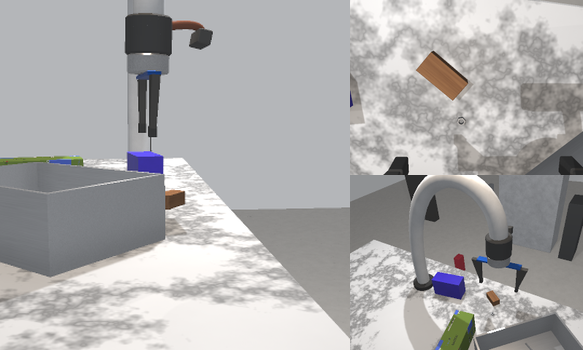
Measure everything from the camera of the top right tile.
Operator: Could you work out the distance between the block at (442, 75) and the nut at (461, 123) in mm? Return JSON.
Robot: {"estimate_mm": 74}
Operator: Seen from the camera, which is farther off, the nut at (461, 123) or the block at (442, 75)? Return JSON.
Robot: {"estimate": "nut"}
Operator: In terms of distance to the camera, which is greater: point (567, 133) or point (355, 19)? Return JSON.
Robot: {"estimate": "point (567, 133)"}
Operator: How far apart are point (570, 29) and point (358, 49) in real space, point to point in mm? Return JSON.
Robot: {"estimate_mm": 257}
